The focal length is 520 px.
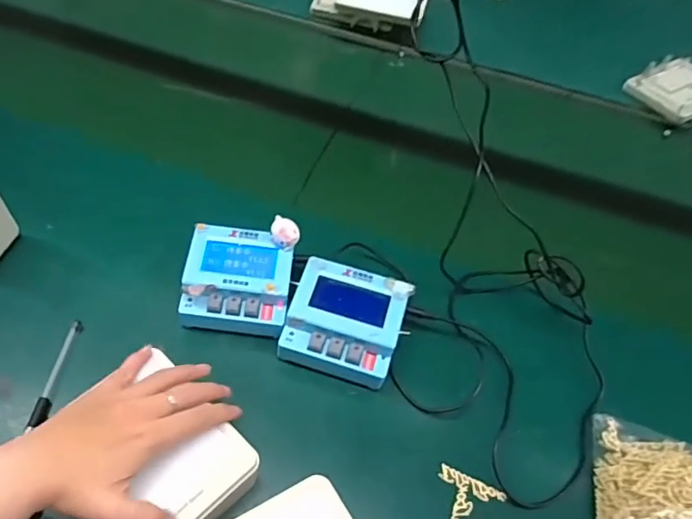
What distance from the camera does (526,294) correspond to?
1.908 ft

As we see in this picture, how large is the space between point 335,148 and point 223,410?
1.415 feet

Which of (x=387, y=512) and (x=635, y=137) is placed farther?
(x=635, y=137)

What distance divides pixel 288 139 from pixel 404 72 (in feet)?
0.89

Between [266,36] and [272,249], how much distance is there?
1.846 feet

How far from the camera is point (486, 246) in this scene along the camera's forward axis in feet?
1.99

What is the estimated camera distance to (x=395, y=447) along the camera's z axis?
18.10 inches

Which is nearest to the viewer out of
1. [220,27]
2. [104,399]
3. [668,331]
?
[104,399]

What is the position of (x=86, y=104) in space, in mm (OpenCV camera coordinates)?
(-334, -195, 653)

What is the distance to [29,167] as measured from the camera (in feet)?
1.84

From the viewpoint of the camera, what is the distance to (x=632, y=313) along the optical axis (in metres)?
0.68

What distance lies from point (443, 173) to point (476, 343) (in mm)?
243

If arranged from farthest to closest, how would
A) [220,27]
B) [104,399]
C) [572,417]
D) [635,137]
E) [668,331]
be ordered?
[220,27] > [635,137] > [668,331] > [572,417] > [104,399]

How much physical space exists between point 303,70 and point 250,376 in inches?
25.31

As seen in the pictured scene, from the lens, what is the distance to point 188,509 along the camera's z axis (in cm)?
33.6

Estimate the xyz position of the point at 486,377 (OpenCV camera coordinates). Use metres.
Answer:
(0.127, 0.114, 0.499)

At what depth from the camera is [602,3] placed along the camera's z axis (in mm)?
1049

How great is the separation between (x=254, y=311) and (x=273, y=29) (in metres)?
0.62

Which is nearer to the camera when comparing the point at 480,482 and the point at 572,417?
the point at 480,482

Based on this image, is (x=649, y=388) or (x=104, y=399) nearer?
(x=104, y=399)

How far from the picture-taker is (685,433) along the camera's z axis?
0.62 m

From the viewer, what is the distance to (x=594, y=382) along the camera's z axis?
521 millimetres

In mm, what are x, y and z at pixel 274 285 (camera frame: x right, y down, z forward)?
(-70, 27, 483)
